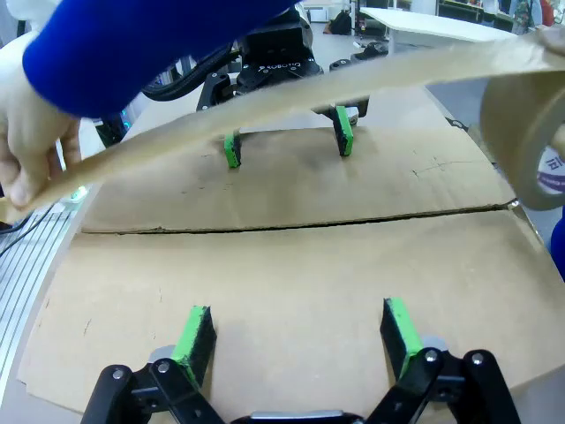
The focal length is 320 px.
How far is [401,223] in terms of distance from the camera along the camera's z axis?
200 millimetres

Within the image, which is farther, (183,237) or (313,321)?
(183,237)

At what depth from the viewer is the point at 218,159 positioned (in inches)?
10.51

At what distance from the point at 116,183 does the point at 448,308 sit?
0.27 meters

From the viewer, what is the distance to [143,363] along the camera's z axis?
129 mm

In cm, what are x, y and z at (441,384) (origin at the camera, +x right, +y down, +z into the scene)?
(5.2, 5.4, 8.6)

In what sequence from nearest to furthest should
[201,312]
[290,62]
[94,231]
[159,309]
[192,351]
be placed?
1. [192,351]
2. [201,312]
3. [159,309]
4. [94,231]
5. [290,62]

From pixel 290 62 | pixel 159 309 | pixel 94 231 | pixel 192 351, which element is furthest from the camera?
pixel 290 62

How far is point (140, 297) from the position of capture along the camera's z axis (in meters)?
0.16

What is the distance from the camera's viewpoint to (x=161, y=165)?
268 millimetres

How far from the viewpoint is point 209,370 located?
12.9cm

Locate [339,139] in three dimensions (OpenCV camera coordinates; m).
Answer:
(0.046, -0.066, 0.255)

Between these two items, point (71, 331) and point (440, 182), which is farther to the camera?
point (440, 182)

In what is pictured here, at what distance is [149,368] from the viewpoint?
92mm

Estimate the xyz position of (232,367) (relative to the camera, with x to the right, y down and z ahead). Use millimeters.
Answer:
(-22, 65, 130)

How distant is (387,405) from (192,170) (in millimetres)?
230

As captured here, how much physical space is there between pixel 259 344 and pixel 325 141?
0.629 feet

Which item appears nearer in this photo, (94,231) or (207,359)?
(207,359)

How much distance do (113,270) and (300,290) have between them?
4.77 inches

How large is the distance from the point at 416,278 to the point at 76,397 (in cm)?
18.4

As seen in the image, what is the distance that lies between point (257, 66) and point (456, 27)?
166.6 centimetres

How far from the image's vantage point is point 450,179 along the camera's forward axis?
229 millimetres

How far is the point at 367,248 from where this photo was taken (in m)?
0.19
